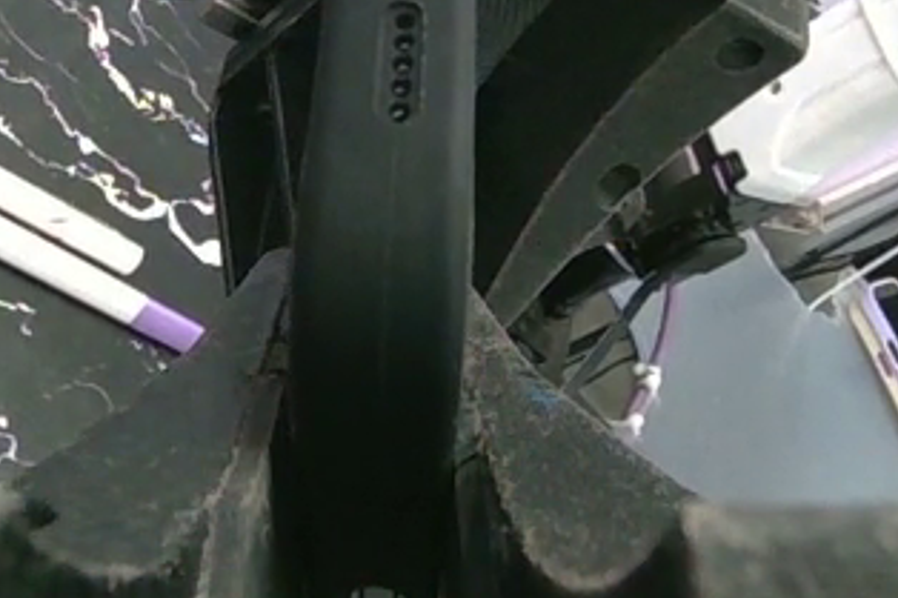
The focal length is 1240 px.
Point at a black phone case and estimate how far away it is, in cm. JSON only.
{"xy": [384, 184], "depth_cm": 9.0}
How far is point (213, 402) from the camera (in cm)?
9.3
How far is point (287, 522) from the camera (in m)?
0.07
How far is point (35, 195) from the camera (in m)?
0.45
